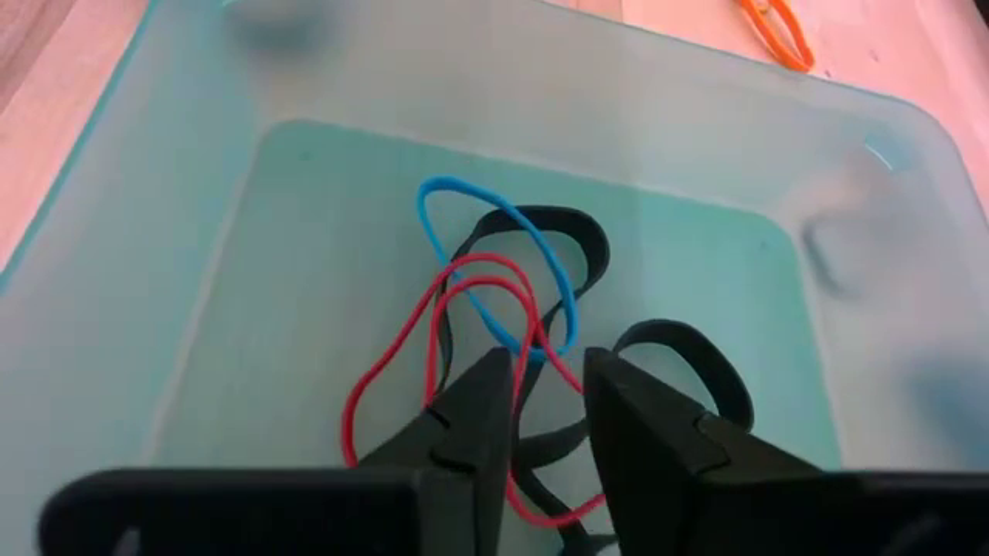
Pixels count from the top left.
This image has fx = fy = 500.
Approach-axis distance from fingertips to the shallow translucent teal plastic bin at x=221, y=269, please. No need to be exact. Tell me briefly. -> Roughly 6 centimetres ahead of the tips.
What lateral offset do the fingertips have to make up to be aligned with the shallow translucent teal plastic bin at x=221, y=269? No need to be exact. Tell me briefly. -> Around 10 centimetres to the left.
